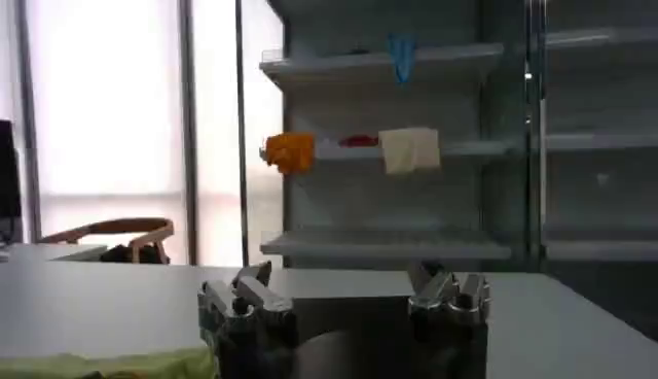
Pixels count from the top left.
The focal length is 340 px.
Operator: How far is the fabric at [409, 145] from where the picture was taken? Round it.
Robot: About 120 centimetres
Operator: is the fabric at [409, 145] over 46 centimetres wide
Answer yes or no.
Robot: No
